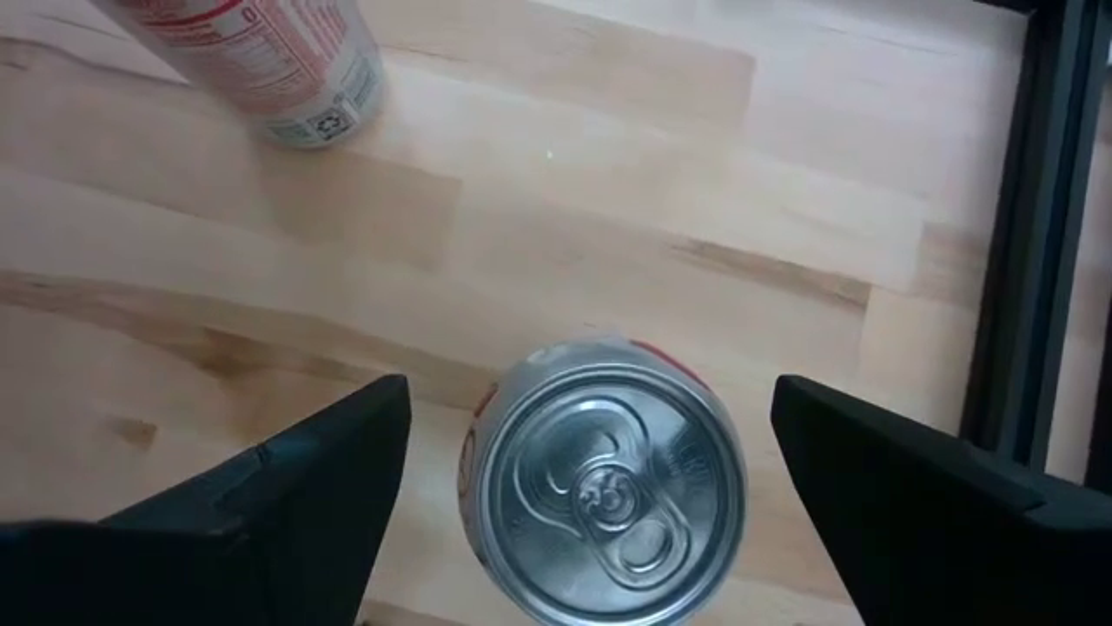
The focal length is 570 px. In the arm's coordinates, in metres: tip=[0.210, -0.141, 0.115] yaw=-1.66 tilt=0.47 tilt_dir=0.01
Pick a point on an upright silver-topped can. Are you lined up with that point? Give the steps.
Upright silver-topped can: at (598, 487)
Spot straight below the gripper: (607, 402)
Gap right in the picture ≈ -0.002 m
Gap up in the picture ≈ -0.016 m
Picture right, in the arm's axes = (cos(yaw), sin(yaw)) = (cos(-1.66), sin(-1.66)) = (-0.089, -0.996)
Picture up, in the arm's axes = (-sin(yaw), cos(yaw)) = (0.996, -0.089)
Move = gap right * picture right + gap up * picture up = -0.002 * (-0.089, -0.996) + (-0.016) * (0.996, -0.089) = (-0.016, 0.003) m
Target = tip + move = (0.210, -0.141) + (-0.016, 0.003) = (0.194, -0.138) m
Distance to move = sqrt((-0.016)^2 + 0.003^2) = 0.016 m
Lined up (within 0.02 m)? 0.016 < 0.02, so yes
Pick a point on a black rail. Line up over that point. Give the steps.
Black rail: at (1025, 226)
Spot straight below the gripper: (607, 402)
Gap right in the picture ≈ 0.178 m
Gap up in the picture ≈ 0.066 m
Picture right, in the arm's axes = (cos(yaw), sin(yaw)) = (cos(-1.66), sin(-1.66)) = (-0.089, -0.996)
Picture up, in the arm's axes = (-sin(yaw), cos(yaw)) = (0.996, -0.089)
Move = gap right * picture right + gap up * picture up = 0.178 * (-0.089, -0.996) + 0.066 * (0.996, -0.089) = (0.050, -0.183) m
Target = tip + move = (0.210, -0.141) + (0.050, -0.183) = (0.260, -0.324) m
Distance to move = sqrt(0.050^2 + (-0.183)^2) = 0.190 m
Already lined up (within 0.02 m)? 0.190 >= 0.02, so no
